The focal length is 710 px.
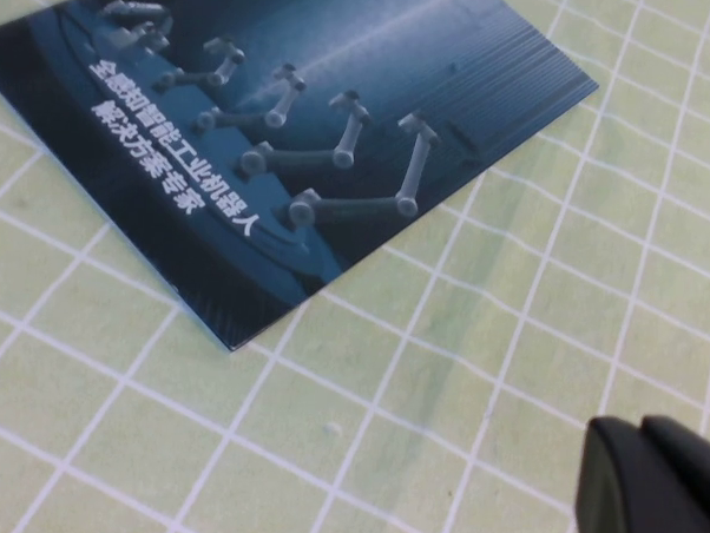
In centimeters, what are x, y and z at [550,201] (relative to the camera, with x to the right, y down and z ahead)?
(10.6, -3.6, 38.9)

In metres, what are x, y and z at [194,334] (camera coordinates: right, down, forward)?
(-0.070, 0.029, 0.305)

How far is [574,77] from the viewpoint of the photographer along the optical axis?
444mm

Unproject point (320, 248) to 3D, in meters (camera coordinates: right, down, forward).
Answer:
(-0.017, -0.009, 0.340)

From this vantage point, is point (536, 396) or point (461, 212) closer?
point (536, 396)

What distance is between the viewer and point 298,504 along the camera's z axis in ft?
0.914

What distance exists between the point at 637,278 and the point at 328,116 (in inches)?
7.23

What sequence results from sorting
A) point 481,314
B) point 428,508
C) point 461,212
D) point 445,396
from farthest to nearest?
point 461,212 → point 481,314 → point 445,396 → point 428,508

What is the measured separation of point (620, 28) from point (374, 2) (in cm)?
17.1

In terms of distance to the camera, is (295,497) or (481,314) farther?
(481,314)

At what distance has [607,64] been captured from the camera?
0.459 meters

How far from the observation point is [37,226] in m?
0.314

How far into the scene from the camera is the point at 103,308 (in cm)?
30.2

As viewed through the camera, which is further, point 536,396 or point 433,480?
point 536,396

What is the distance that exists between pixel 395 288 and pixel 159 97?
15.5 centimetres

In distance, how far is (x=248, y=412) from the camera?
11.53 inches

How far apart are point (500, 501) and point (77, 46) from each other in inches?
11.93

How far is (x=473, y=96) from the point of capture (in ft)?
1.361

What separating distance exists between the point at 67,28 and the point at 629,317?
1.065 ft

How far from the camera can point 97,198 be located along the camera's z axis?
1.074ft

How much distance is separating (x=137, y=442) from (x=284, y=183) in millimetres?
144

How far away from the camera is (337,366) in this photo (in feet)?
1.023

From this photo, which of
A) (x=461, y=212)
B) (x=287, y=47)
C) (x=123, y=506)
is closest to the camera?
(x=123, y=506)
